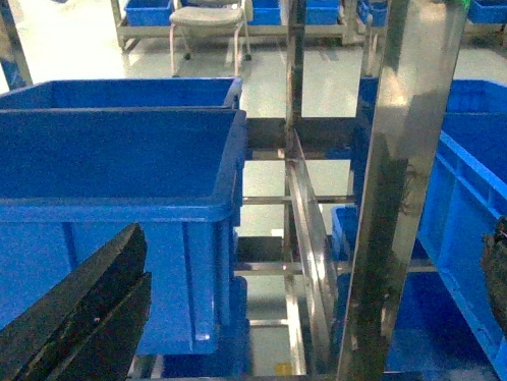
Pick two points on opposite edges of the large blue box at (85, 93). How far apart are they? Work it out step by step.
Actual span ≈ 47.4 cm
Edges: (0, 94), (240, 92)
Span in pixels = √((240 - 0)² + (94 - 92)²) = 240 px
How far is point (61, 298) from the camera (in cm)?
7.2
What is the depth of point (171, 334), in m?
0.39
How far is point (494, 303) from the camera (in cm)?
10.1
